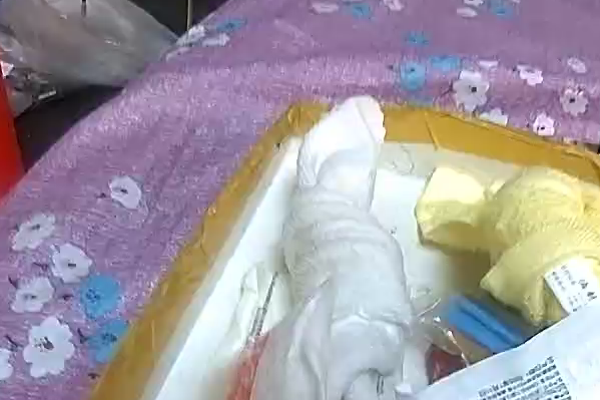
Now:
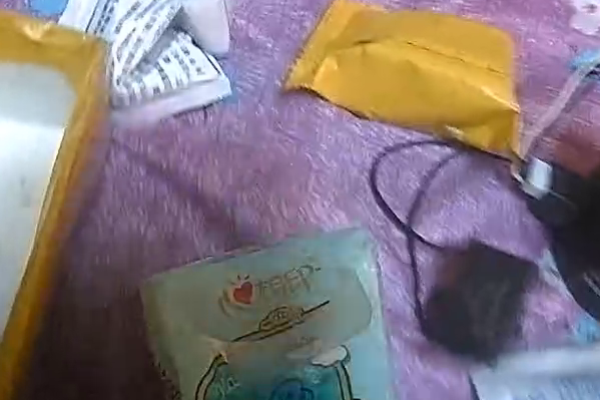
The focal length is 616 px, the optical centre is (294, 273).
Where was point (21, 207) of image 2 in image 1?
hidden
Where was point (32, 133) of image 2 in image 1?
hidden
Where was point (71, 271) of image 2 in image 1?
out of view
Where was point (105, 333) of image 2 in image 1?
out of view
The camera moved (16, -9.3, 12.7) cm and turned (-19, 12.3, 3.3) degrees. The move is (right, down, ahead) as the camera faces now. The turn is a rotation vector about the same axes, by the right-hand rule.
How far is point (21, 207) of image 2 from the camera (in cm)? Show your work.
In image 1: hidden, so can't triangulate
Estimated depth: about 17.1 cm
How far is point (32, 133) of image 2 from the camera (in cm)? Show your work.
In image 1: hidden, so can't triangulate
Estimated depth: about 18.0 cm
